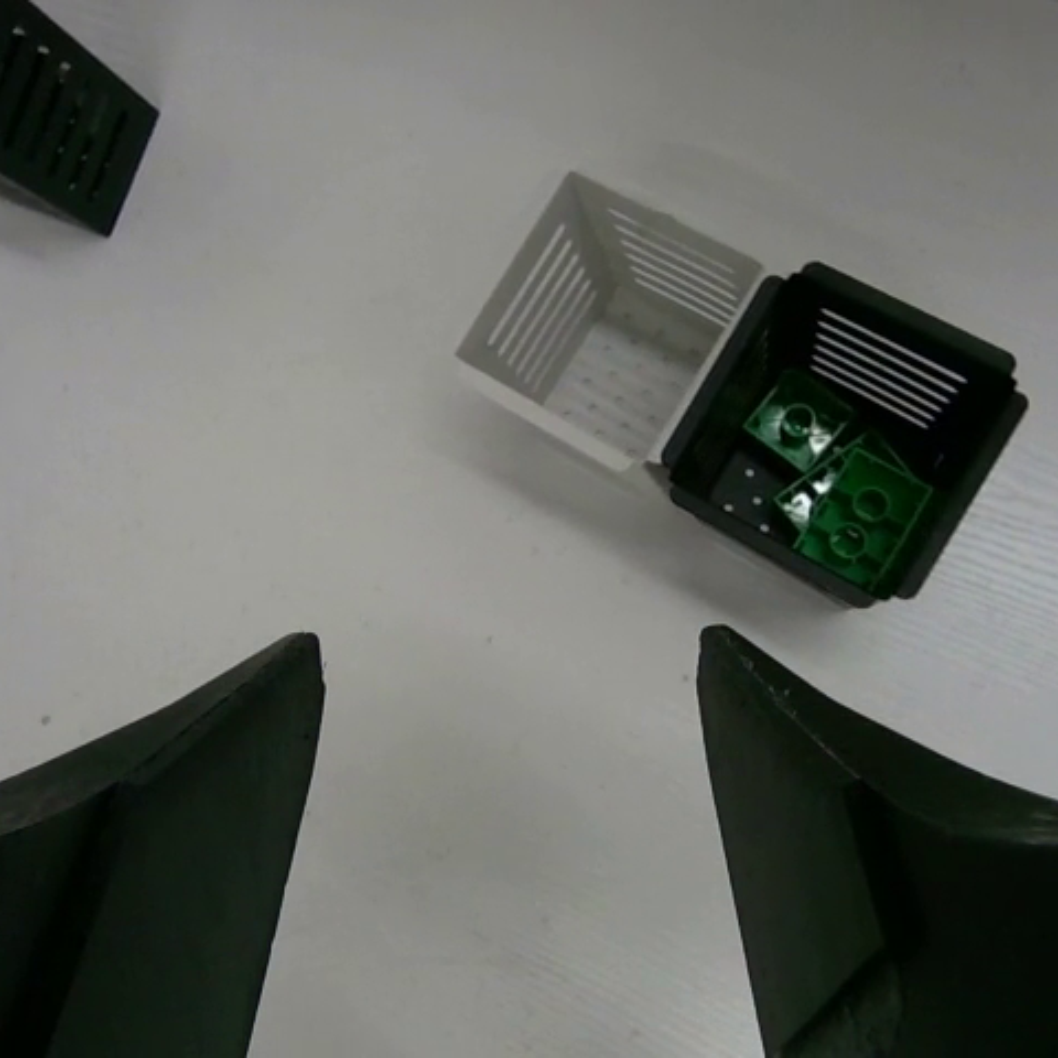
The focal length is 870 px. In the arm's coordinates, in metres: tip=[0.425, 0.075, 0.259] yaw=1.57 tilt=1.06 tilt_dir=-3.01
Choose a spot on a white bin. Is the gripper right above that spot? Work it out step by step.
White bin: at (602, 329)
Where the gripper would land: (653, 668)
Error right in the picture: about -0.017 m
Error up in the picture: about 0.149 m
Picture right, in the arm's axes = (cos(yaw), sin(yaw)) = (cos(1.57), sin(1.57)) = (0.001, 1.000)
Picture up, in the arm's axes = (-sin(yaw), cos(yaw)) = (-1.000, 0.001)
Move = error right * picture right + error up * picture up = -0.017 * (0.001, 1.000) + 0.149 * (-1.000, 0.001) = (-0.149, -0.017) m
Goal = tip + move = (0.425, 0.075) + (-0.149, -0.017) = (0.276, 0.058) m
Length of the move = sqrt((-0.149)^2 + (-0.017)^2) = 0.150 m
Lined up (within 0.02 m)? 0.150 >= 0.02, so no
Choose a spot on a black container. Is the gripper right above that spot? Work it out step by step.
Black container: at (979, 391)
Where the gripper would land: (653, 668)
Error right in the picture: about 0.113 m
Error up in the picture: about 0.081 m
Picture right, in the arm's axes = (cos(yaw), sin(yaw)) = (cos(1.57), sin(1.57)) = (0.001, 1.000)
Picture up, in the arm's axes = (-sin(yaw), cos(yaw)) = (-1.000, 0.001)
Move = error right * picture right + error up * picture up = 0.113 * (0.001, 1.000) + 0.081 * (-1.000, 0.001) = (-0.081, 0.113) m
Goal = tip + move = (0.425, 0.075) + (-0.081, 0.113) = (0.344, 0.188) m
Length of the move = sqrt((-0.081)^2 + 0.113^2) = 0.139 m
Lined up (within 0.02 m)? 0.139 >= 0.02, so no
